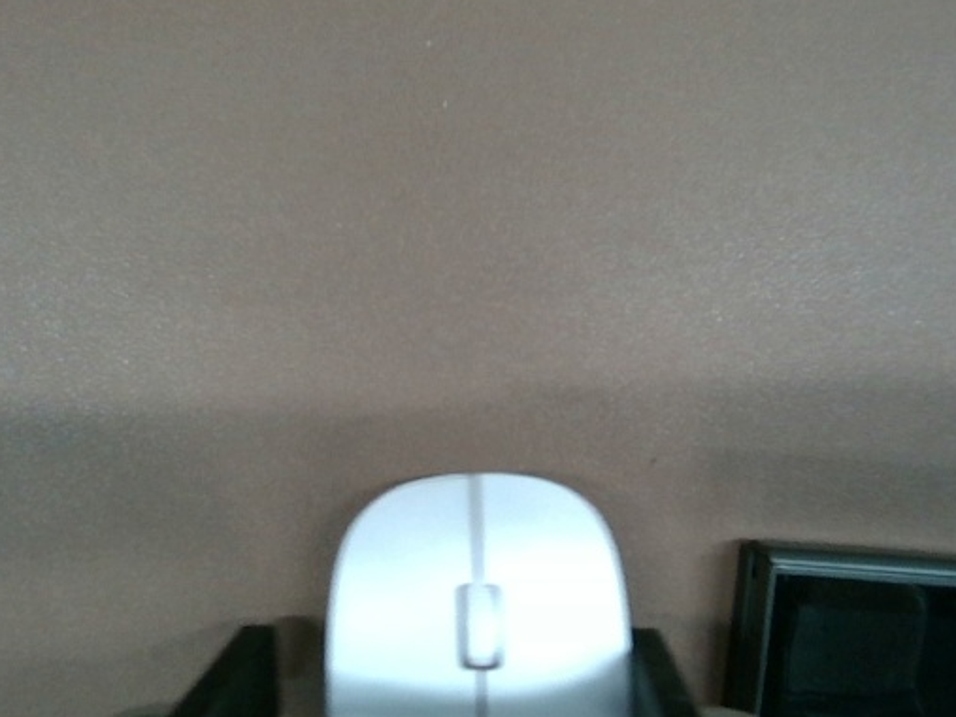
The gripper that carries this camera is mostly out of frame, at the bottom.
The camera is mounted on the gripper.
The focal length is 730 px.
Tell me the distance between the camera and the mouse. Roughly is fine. The mouse has a depth from the camera of 13 centimeters.
